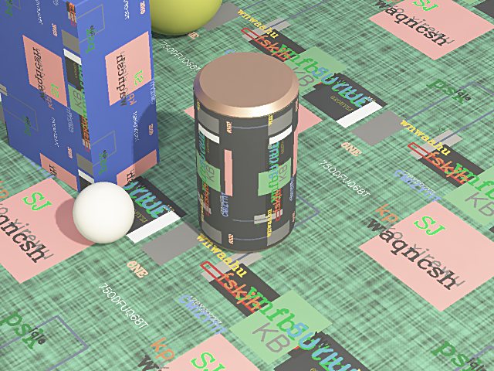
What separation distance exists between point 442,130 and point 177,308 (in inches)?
10.27

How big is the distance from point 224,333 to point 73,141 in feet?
0.57

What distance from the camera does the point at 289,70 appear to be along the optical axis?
0.80 m

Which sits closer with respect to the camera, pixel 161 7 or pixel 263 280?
pixel 263 280

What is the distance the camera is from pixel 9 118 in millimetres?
914

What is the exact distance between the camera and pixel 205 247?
0.86m

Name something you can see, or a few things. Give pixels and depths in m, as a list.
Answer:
- ball (103, 212): 0.832 m

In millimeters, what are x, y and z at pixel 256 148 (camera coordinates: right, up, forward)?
(6, 23, 788)

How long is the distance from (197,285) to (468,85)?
0.30m

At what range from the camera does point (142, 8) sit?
82.9 centimetres

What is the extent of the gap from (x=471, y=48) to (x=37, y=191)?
0.37m

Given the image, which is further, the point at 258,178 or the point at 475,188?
the point at 475,188

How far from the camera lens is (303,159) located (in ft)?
3.03

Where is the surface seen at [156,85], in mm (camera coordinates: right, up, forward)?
(-70, 78, 991)

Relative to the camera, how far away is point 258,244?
843 millimetres

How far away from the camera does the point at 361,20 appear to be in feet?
3.47

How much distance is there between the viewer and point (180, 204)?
2.915ft

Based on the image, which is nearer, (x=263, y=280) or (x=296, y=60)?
(x=263, y=280)
